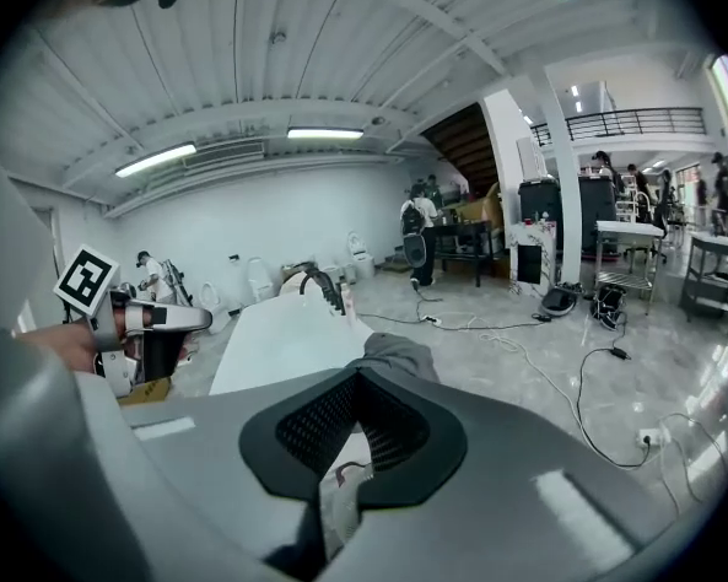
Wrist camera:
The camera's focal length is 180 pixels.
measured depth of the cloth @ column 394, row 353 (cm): 56.7
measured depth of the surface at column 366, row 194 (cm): 393.0
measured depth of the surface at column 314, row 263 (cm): 304.1
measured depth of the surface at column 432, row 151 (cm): 360.9
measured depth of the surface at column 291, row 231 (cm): 337.6
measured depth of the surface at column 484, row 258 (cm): 232.5
